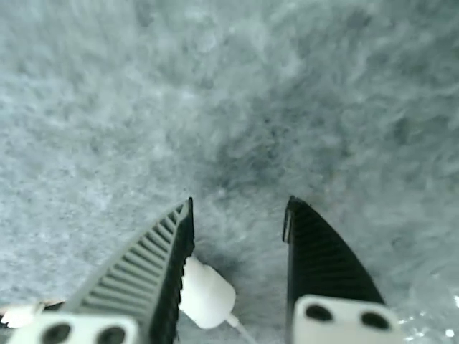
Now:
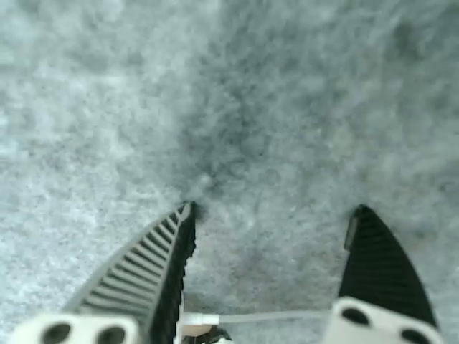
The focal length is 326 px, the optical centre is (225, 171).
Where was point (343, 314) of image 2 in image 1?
on the gripper
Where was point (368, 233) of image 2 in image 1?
on the gripper
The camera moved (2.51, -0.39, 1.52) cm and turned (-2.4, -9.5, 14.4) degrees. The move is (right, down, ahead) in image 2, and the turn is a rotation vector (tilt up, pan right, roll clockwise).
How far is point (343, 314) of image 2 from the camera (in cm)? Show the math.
Match in image 1: it moves with the camera, so can't triangulate
Depth ≈ 7.5 cm
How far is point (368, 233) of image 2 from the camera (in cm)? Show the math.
Match in image 1: it moves with the camera, so can't triangulate
Depth ≈ 10.4 cm
